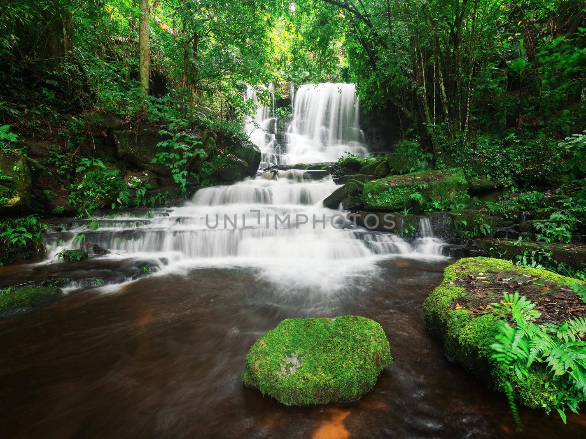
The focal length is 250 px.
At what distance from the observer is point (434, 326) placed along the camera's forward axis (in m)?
2.43

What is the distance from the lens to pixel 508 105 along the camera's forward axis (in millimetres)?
8769

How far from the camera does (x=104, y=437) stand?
1.61 metres

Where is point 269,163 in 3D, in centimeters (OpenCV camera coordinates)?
(-123, -300, 1328)

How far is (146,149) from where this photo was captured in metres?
8.00

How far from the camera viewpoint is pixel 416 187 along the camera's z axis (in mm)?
6535

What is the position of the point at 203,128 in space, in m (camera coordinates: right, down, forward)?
(-3.32, -3.40, 9.44)

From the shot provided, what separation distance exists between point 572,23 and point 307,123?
11481 millimetres

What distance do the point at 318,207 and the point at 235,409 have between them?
7.15 metres

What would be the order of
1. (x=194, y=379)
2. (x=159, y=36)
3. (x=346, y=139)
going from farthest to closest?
(x=346, y=139), (x=159, y=36), (x=194, y=379)

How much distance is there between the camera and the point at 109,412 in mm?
1799

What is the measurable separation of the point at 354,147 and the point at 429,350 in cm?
1346

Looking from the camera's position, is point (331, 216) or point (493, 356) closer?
point (493, 356)

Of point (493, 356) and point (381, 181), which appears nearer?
point (493, 356)

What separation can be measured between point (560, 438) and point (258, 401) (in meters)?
1.84

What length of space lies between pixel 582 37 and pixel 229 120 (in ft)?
42.2

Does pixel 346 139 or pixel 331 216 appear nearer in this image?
pixel 331 216

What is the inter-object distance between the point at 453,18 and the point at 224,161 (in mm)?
9092

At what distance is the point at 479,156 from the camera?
757 cm

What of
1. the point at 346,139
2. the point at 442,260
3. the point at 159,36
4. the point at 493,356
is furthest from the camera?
the point at 346,139

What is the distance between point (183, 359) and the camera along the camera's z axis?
237 cm

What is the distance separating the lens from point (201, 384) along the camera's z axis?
206 centimetres

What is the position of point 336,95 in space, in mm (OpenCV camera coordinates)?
(2784, -7876, 15711)
